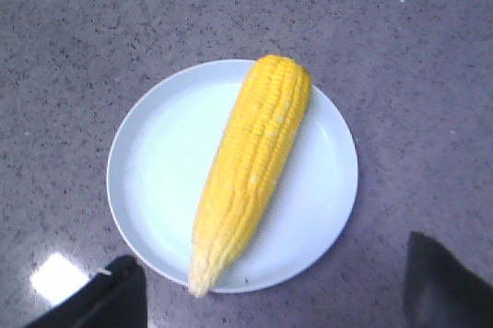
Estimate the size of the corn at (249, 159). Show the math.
Real span ≈ 17.5 cm
Edges: (197, 296), (288, 58)
Span in pixels = √((288 - 197)² + (296 - 58)²) = 255 px
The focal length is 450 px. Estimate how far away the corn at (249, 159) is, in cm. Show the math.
Depth = focal length × real span / span in pixels = 450 × 17.5 / 255 = 30.9 cm
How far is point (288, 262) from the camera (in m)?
0.32
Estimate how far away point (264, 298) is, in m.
0.32
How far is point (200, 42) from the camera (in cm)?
39.1
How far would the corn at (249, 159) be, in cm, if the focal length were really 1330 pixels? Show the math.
Depth = focal length × real span / span in pixels = 1330 × 17.5 / 255 = 91.3 cm
